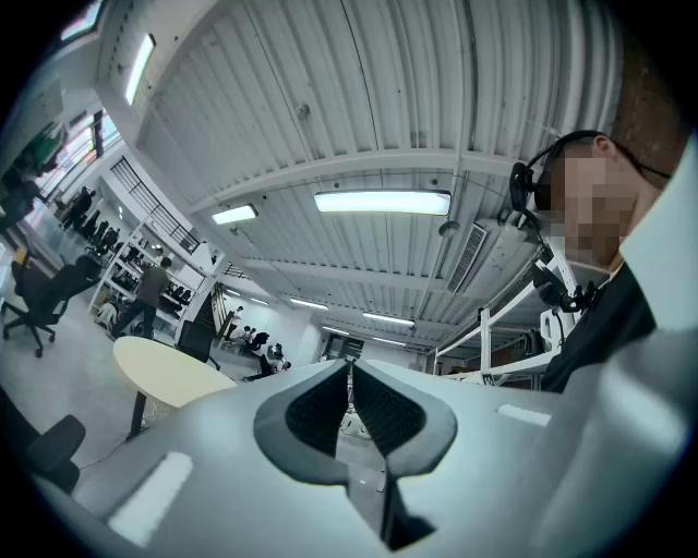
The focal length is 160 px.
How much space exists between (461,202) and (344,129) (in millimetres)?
1301

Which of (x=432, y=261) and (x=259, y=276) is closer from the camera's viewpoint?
(x=432, y=261)

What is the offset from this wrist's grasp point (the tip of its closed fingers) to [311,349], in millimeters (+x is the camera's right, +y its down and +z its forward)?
(-1328, 2425, 5294)

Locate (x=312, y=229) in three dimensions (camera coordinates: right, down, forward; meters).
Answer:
(-0.556, -0.745, 2.399)

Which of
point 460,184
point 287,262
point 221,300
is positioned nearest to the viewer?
point 460,184

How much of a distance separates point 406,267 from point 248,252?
3697mm

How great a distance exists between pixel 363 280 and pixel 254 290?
444.6 cm

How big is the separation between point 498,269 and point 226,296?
8574 mm

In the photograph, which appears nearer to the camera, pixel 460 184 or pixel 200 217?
pixel 460 184

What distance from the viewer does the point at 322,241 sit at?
2.589 m

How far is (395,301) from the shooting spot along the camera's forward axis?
143.37 inches

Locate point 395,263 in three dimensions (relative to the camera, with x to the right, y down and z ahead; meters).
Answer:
(0.722, -0.241, 2.513)

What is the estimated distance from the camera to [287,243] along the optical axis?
293.6cm

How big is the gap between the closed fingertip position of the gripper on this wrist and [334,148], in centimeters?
176.0

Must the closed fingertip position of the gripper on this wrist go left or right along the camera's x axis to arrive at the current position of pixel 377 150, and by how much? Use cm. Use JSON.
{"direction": "right", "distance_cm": 24.2}

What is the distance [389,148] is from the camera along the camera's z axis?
1.184m

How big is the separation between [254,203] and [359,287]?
2.542 meters

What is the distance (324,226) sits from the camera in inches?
89.51

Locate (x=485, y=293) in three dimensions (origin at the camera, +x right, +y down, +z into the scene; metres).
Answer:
(1.926, 0.215, 1.926)

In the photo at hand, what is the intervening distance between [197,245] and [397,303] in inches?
399.64

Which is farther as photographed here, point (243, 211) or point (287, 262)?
point (287, 262)

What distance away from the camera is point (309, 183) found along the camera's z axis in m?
1.715

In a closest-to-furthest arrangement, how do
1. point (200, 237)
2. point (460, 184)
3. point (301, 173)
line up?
1. point (460, 184)
2. point (301, 173)
3. point (200, 237)

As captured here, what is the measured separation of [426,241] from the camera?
192.9 cm

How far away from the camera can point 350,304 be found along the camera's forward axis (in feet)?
15.176

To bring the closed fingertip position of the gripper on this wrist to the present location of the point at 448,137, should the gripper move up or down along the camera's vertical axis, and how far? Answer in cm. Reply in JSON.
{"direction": "up", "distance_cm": 116.2}

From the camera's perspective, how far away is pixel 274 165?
157.4 centimetres
